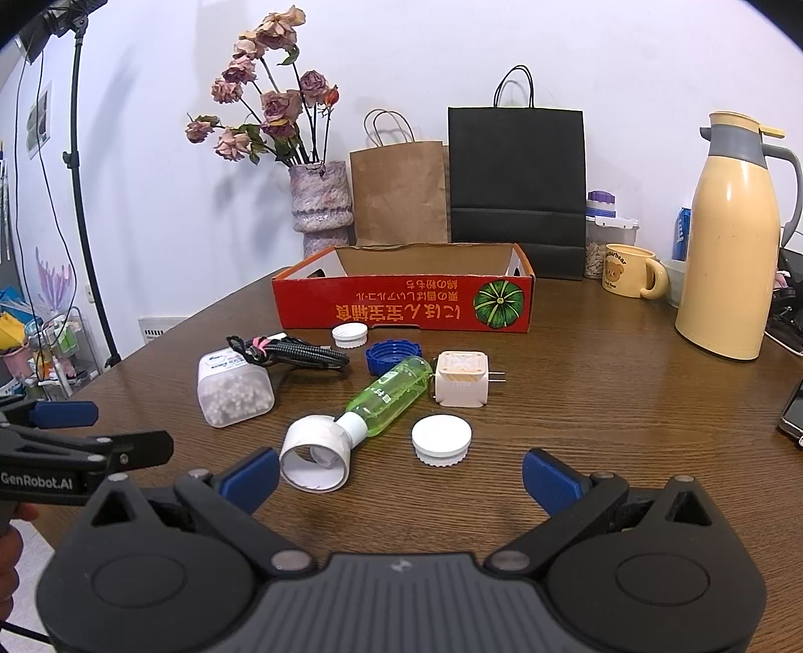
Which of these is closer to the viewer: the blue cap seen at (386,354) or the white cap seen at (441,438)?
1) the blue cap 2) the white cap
2)

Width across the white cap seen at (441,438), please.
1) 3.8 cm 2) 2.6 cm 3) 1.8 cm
1)

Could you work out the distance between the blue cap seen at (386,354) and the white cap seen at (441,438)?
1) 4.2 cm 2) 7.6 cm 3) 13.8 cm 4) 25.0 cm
3)

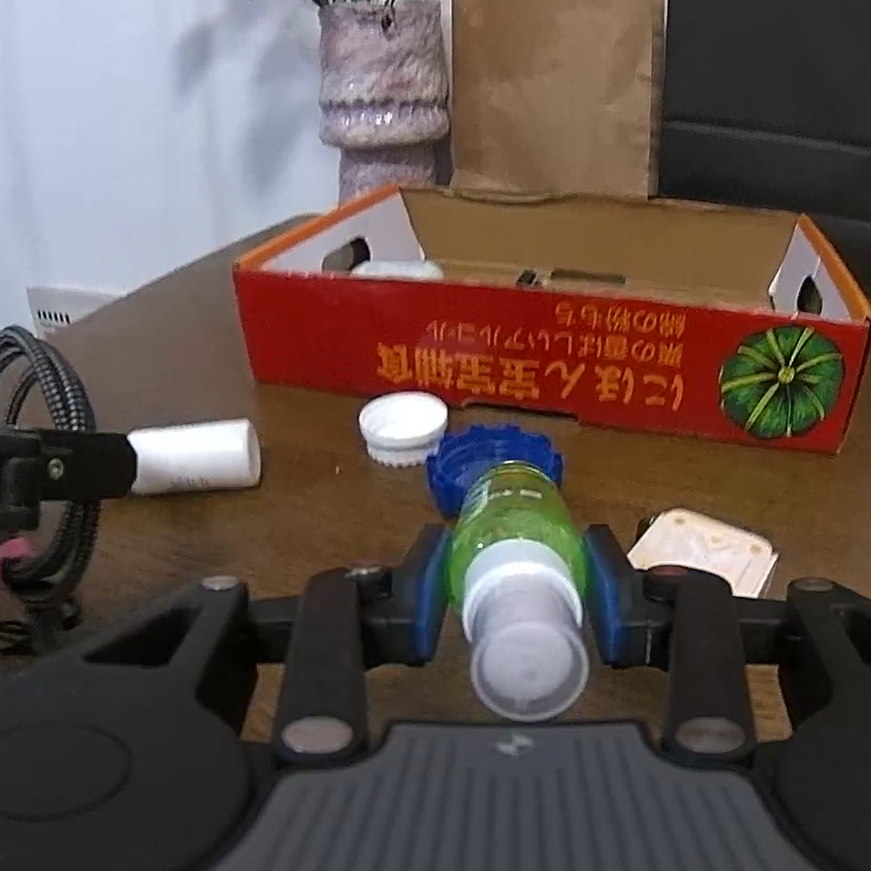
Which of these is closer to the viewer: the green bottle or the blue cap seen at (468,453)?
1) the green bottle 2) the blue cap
1)

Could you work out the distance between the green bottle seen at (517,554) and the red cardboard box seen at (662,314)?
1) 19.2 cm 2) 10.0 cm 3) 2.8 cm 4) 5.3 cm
1)

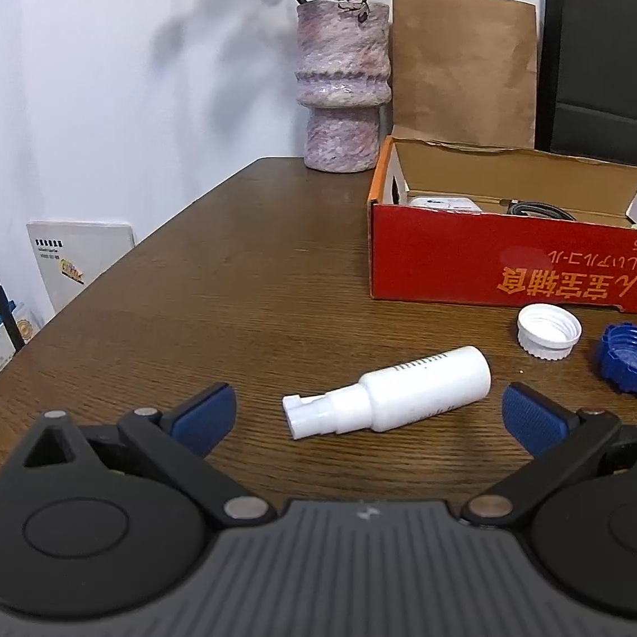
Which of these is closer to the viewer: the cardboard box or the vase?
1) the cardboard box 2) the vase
1)

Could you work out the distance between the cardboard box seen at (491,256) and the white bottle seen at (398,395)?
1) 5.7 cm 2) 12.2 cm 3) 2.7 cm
2)

